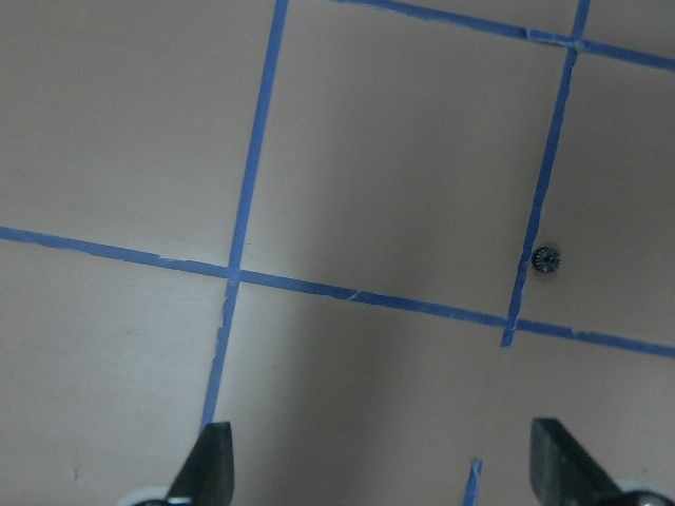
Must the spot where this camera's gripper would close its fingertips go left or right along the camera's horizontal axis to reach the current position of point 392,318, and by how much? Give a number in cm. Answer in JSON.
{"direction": "right", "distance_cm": 3.2}

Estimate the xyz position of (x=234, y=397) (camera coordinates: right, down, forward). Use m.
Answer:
(-0.093, 0.126, 0.421)

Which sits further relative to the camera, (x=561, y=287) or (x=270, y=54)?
(x=561, y=287)

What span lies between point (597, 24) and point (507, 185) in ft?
0.503

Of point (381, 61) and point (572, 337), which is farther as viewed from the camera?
point (572, 337)

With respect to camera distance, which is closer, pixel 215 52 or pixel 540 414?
pixel 215 52

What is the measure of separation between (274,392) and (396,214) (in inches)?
7.31

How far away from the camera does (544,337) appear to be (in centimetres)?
42.8

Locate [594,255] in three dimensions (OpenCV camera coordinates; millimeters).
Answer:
(219, 3, 424)

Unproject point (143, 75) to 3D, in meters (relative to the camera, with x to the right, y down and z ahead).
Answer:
(-0.161, -0.144, 0.397)

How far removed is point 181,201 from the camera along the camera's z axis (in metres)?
0.406

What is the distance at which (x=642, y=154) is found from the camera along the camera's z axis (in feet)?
1.374

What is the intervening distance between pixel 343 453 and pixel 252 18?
0.376 m

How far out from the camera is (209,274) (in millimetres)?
411

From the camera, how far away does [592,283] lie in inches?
16.78

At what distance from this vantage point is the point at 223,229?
409 millimetres

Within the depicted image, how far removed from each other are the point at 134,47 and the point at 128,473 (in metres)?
0.360

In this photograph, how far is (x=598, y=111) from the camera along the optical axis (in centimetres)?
41.4

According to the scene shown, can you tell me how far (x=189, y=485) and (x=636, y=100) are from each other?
45.5 cm

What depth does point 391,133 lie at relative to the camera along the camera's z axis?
408 mm

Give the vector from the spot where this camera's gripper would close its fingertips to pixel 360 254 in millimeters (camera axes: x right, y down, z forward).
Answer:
(3, -56, 255)

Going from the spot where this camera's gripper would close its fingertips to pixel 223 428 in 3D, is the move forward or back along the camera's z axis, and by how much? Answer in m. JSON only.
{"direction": "back", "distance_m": 0.022}

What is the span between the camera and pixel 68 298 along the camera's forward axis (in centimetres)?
40.8

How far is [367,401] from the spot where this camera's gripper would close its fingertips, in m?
0.275

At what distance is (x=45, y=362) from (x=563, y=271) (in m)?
0.450
